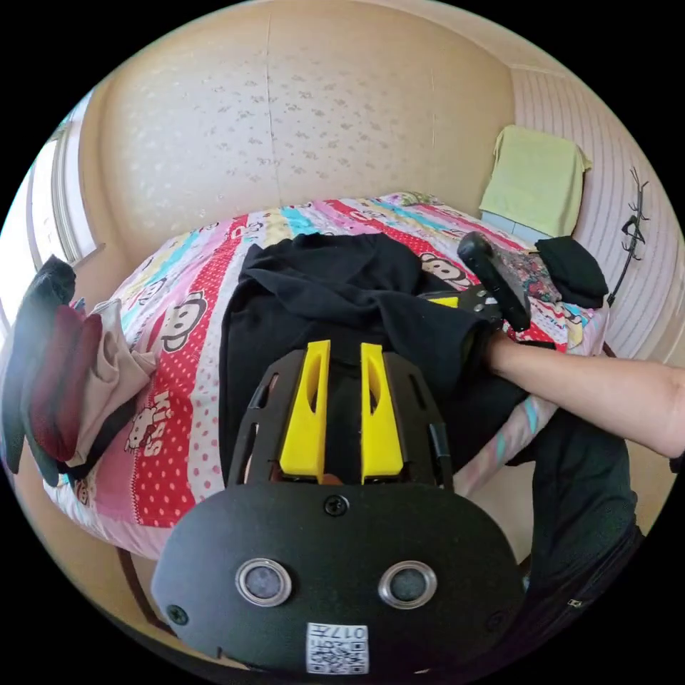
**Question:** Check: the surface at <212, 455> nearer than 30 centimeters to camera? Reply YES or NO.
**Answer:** YES.

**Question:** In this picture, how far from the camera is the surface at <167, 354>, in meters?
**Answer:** Depth: 0.323 meters.

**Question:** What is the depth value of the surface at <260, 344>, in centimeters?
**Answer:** Maybe 30.7 centimeters.

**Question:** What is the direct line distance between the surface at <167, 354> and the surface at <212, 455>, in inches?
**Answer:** They're about 10.6 inches apart.

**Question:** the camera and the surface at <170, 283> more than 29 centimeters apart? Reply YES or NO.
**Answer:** YES.

